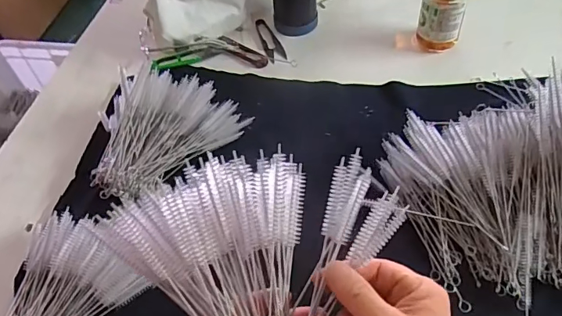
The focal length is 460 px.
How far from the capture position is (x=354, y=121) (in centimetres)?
58.5

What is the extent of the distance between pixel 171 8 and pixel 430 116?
0.38m

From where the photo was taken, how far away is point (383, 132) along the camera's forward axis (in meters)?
0.56

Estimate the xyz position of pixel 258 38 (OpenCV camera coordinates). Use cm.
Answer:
(-3.4, -18.4, 70.6)

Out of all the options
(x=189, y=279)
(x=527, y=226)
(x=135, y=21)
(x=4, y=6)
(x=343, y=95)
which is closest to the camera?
(x=189, y=279)

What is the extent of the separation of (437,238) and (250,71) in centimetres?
35.2

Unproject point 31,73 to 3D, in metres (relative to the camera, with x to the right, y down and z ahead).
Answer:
(-0.616, -0.208, 1.134)

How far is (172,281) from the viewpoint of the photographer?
302 millimetres

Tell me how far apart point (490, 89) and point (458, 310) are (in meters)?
0.30

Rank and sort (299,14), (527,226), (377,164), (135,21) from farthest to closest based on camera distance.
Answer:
(135,21) → (299,14) → (377,164) → (527,226)

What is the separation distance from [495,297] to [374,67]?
1.128ft

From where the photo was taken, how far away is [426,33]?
2.108ft

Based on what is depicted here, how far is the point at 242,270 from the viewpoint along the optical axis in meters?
0.32

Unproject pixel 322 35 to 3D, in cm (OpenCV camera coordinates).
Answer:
(6.3, -18.8, 70.3)

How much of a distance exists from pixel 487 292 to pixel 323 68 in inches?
14.32

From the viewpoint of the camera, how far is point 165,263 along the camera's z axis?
0.987 feet

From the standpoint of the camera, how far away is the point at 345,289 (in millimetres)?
303

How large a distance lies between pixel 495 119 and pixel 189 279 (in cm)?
36.6

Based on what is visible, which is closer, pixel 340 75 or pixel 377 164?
pixel 377 164

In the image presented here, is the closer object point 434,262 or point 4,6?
point 434,262

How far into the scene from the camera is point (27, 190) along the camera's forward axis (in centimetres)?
55.8

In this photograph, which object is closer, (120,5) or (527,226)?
(527,226)

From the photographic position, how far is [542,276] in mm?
437
